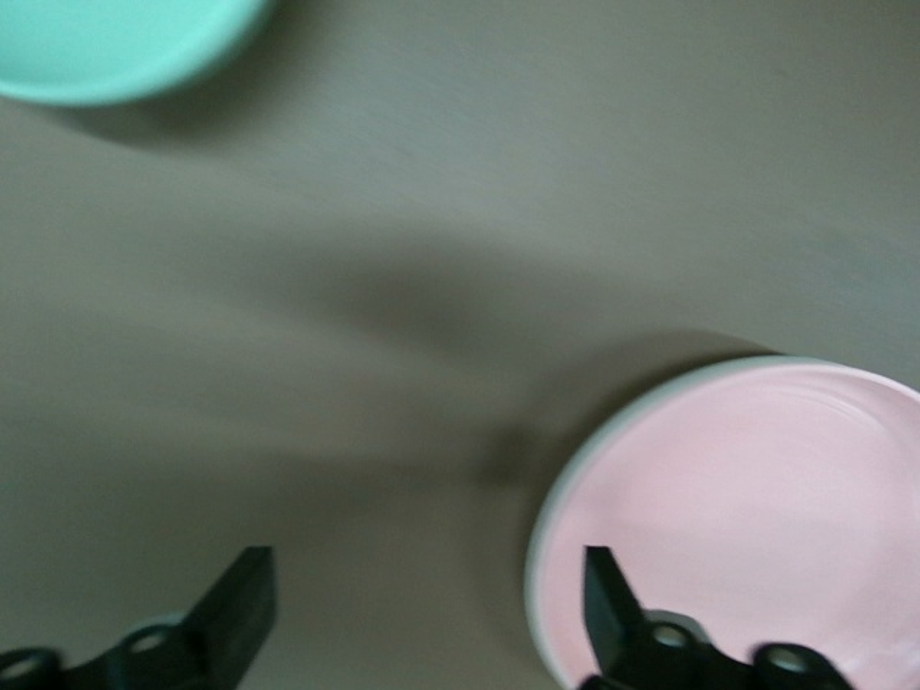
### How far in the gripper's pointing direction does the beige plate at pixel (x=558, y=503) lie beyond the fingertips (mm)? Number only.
63

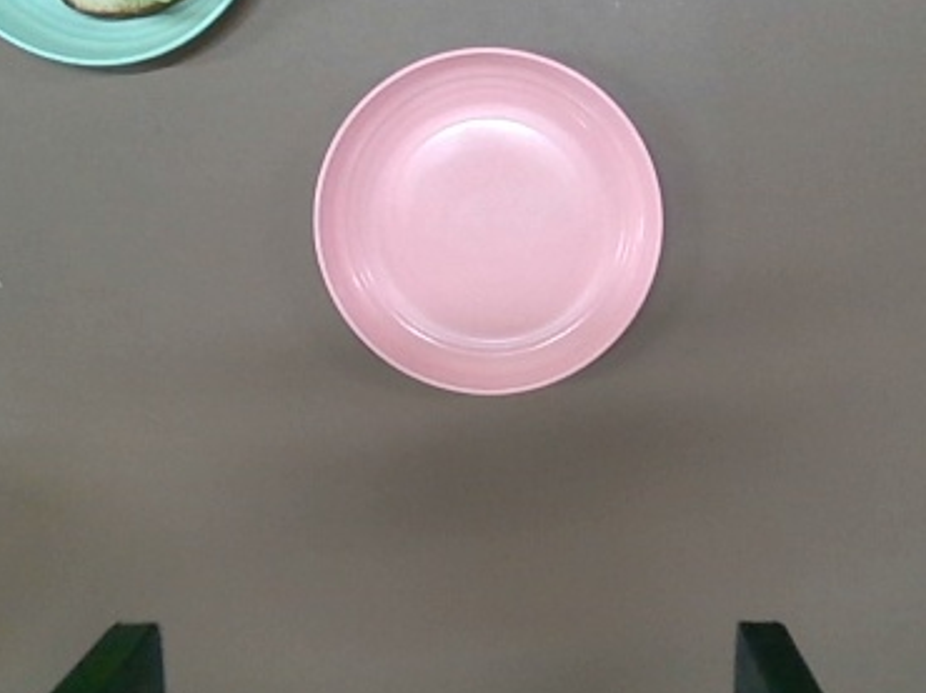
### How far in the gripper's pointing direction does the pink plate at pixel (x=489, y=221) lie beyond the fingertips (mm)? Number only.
413

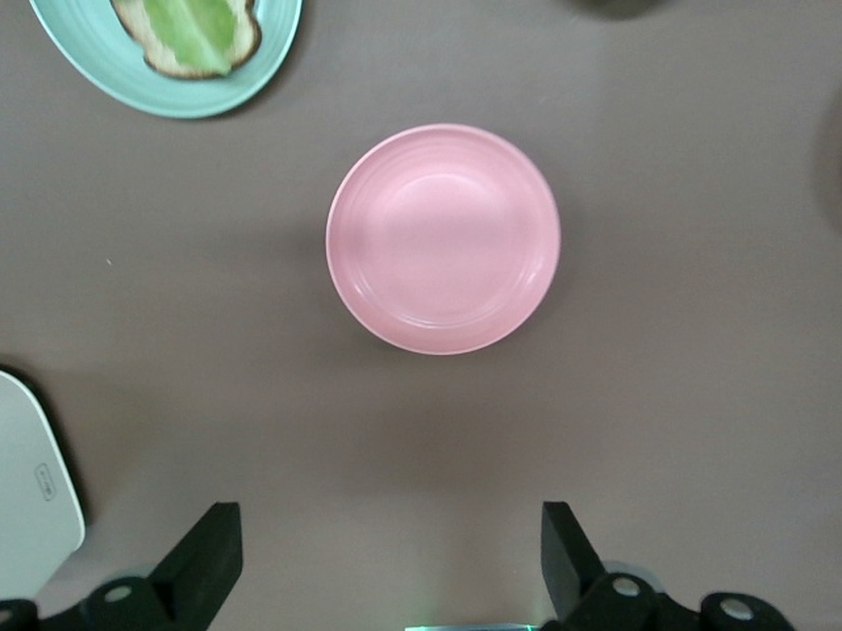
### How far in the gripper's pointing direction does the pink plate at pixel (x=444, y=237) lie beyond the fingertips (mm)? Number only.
297

